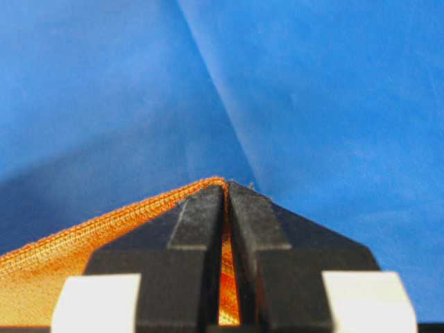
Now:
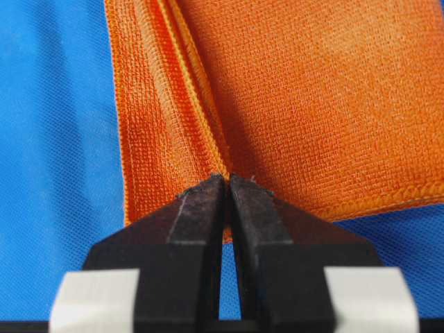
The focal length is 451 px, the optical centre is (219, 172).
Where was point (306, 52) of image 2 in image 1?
out of view
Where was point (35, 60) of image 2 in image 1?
out of view
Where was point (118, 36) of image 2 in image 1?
out of view
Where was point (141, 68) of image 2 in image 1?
out of view
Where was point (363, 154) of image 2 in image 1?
out of view
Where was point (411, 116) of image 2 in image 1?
out of view
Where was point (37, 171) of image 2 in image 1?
out of view
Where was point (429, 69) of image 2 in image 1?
out of view
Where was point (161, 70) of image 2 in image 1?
out of view
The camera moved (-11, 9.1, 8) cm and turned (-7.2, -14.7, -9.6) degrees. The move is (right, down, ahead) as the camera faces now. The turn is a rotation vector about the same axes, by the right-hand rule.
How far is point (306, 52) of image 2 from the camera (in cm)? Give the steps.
Match in image 1: out of view, so can't triangulate
Depth by eye ≈ 18.8 cm
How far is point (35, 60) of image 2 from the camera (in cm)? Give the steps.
Match in image 1: out of view, so can't triangulate
Depth by eye ≈ 22.2 cm
